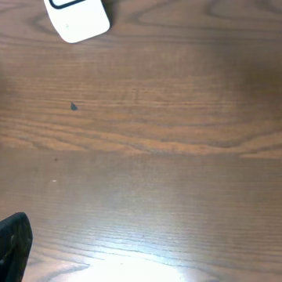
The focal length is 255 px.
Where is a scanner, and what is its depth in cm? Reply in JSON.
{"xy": [76, 18], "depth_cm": 41.2}
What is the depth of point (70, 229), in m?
0.407
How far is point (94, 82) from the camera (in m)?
0.447
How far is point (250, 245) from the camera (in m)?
0.367
